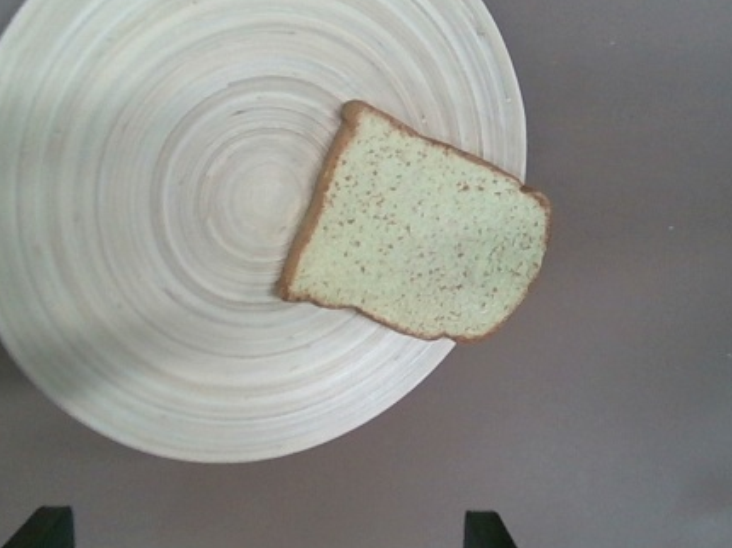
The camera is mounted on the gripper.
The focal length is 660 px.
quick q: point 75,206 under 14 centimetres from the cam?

no

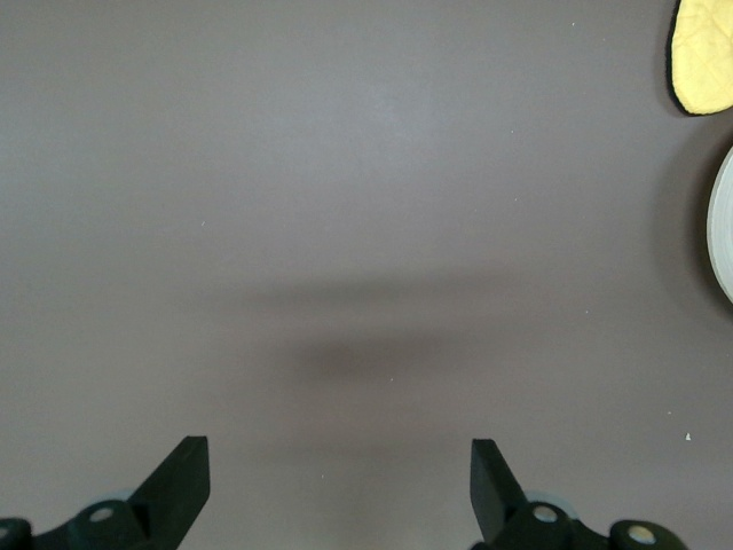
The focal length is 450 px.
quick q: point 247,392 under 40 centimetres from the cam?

no

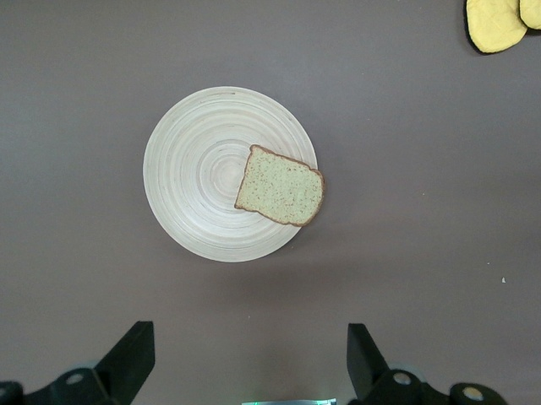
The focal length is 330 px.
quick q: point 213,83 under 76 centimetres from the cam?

yes

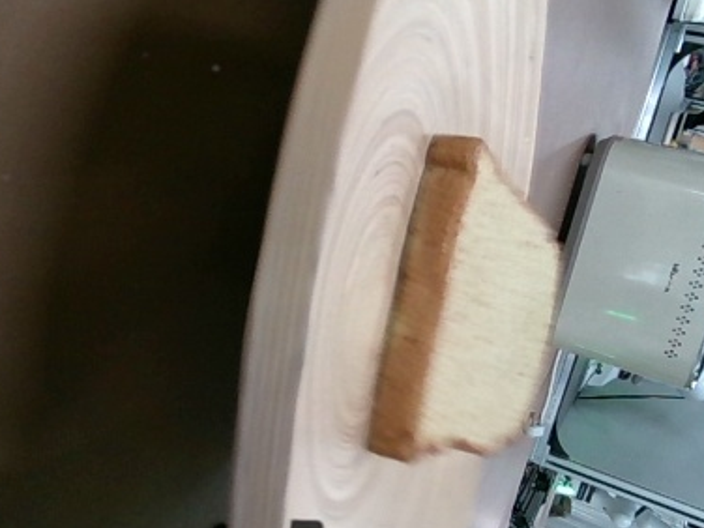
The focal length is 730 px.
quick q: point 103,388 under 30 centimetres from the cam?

yes

